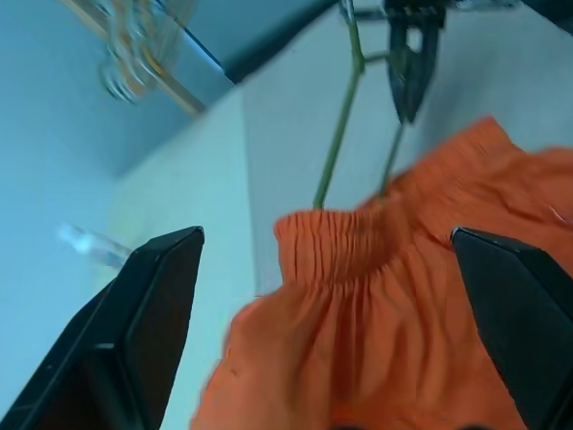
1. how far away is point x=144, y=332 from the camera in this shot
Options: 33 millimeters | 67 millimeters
67 millimeters
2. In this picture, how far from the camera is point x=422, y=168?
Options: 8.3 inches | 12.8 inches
12.8 inches
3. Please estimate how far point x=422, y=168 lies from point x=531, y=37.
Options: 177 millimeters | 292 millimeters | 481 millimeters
177 millimeters
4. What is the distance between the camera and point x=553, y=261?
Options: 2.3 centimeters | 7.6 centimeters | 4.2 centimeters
7.6 centimeters
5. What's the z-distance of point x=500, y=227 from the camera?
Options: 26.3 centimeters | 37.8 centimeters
26.3 centimeters
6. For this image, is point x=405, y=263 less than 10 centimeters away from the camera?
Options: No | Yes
No
